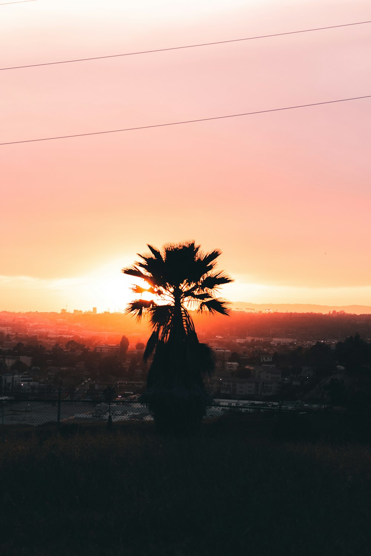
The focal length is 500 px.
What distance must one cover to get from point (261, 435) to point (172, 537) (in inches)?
421

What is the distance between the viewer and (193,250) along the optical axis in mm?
17203

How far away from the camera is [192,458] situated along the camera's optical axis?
34.8ft

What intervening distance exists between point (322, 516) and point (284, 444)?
5030mm

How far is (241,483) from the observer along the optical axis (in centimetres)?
889

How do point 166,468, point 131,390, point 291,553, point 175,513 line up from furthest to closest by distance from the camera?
1. point 131,390
2. point 166,468
3. point 175,513
4. point 291,553

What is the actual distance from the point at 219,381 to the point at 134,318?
53.3 metres

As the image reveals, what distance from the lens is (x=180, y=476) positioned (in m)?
9.34

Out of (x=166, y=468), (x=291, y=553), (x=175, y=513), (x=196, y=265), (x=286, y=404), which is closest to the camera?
(x=291, y=553)

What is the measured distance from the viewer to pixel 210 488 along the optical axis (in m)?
8.70

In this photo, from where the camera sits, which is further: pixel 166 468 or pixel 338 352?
pixel 338 352

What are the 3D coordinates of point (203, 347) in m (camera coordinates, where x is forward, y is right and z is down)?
(17.16, 0.60, 2.38)

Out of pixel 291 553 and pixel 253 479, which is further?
pixel 253 479

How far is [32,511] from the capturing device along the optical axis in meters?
7.91

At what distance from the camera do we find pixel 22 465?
32.9 feet

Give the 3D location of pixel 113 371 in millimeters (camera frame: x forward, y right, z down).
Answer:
(71812, -10286, 13301)

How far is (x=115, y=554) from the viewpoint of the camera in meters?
6.53

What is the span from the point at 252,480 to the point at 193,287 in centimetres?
887

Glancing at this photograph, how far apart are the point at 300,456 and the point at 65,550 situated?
5.80 m

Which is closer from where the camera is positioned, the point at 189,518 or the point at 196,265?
the point at 189,518

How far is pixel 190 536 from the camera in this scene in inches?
281

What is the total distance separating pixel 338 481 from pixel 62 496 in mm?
4918

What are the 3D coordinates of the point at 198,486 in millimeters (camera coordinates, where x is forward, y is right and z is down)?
(8703, 221, 3599)
